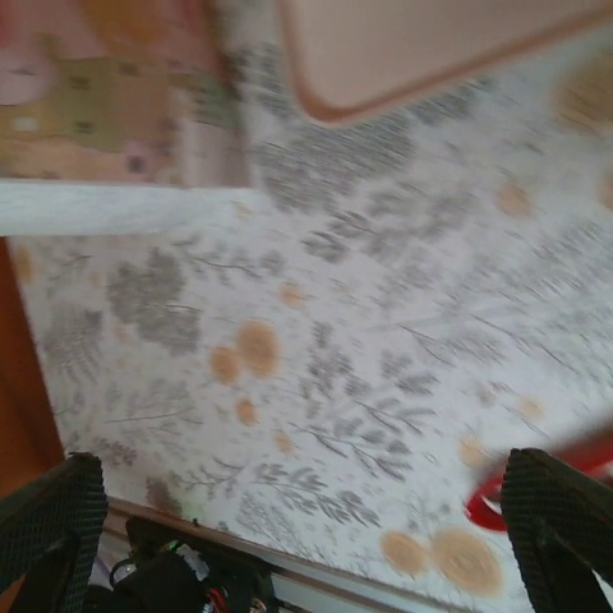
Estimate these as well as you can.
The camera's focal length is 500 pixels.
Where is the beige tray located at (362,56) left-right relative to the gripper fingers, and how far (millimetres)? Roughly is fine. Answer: Right: 31 mm.
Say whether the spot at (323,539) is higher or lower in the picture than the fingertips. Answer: Lower.
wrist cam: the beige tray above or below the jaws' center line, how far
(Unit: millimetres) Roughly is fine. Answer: Up: 74 mm.
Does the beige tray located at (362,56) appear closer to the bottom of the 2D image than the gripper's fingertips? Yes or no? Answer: No.
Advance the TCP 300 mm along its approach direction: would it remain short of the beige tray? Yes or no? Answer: No.
